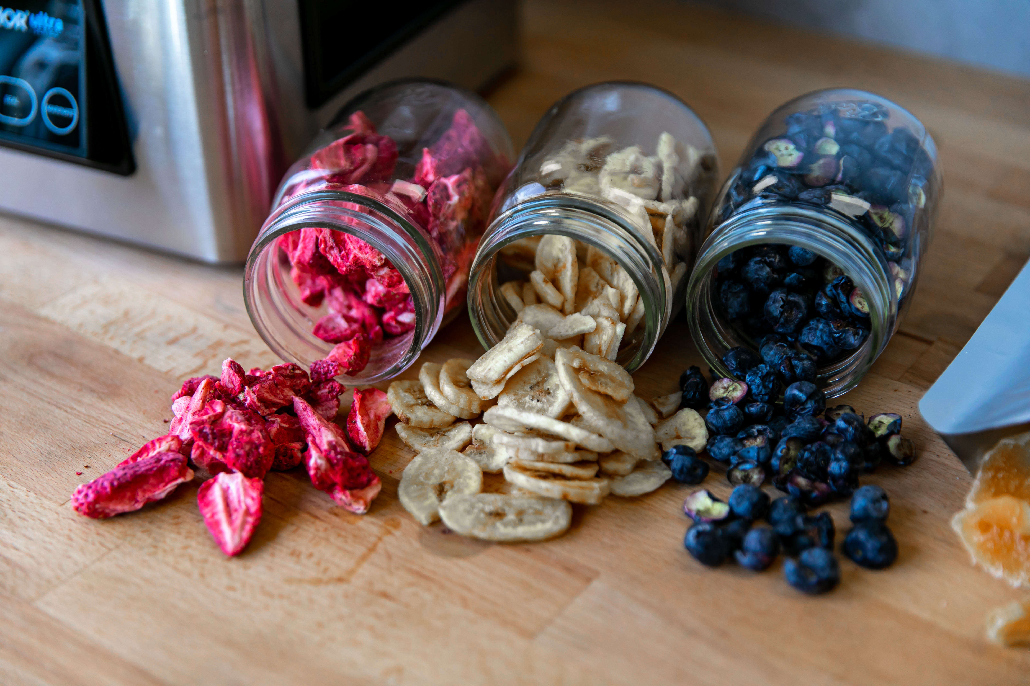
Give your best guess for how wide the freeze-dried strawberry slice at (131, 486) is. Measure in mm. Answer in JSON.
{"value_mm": 14}

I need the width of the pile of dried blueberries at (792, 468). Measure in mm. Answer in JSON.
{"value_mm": 85}

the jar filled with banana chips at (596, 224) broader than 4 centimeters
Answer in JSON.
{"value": true}

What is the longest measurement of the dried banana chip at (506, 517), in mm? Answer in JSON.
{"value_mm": 39}

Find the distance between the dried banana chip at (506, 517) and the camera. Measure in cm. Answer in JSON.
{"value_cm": 41.6}

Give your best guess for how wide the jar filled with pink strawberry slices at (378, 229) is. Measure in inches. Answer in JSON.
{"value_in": 2.8}

